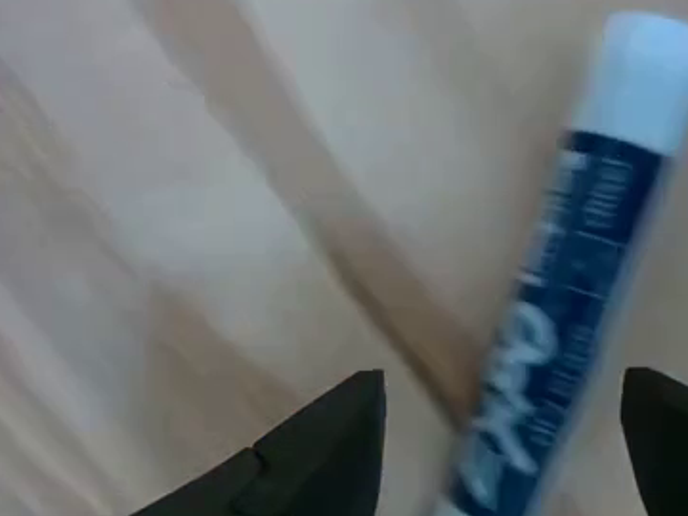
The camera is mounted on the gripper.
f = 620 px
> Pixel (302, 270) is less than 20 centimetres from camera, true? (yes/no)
Yes.
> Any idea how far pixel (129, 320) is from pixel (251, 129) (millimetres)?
Approx. 41 millimetres.
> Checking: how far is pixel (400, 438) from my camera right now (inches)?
Approx. 4.6 inches.
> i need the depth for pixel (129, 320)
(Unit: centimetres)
Approx. 12.0 centimetres.
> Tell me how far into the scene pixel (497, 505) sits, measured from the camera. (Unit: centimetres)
Approx. 9.9 centimetres.
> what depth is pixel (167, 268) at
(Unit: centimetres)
Approx. 11.8 centimetres.
